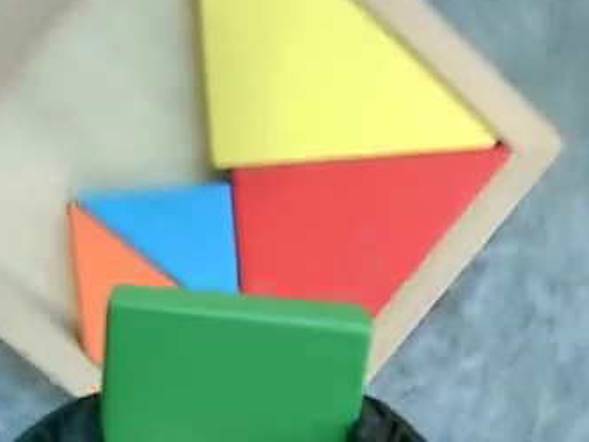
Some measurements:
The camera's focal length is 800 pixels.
1. I'd like the distance from the camera to the point at 380,151. Use centimetres. A rough figure will do. Say it as you would aloud.
nineteen centimetres
2. depth of the point at 142,199
Use centimetres. A rough figure will do. Say it as you would aloud.
eighteen centimetres
3. How far is the point at 109,64 from where the picture was taken (centimetres)? A rough figure will do. Say it as you would aloud.
eighteen centimetres
4. How much distance separates the camera from the point at 359,100 (centimetres)? A rough figure will do. Say it as you would aloud.
nineteen centimetres
5. What distance is the point at 187,32 from the camera at (centimetres)? A rough figure will do. Say it as you would aloud.
nineteen centimetres
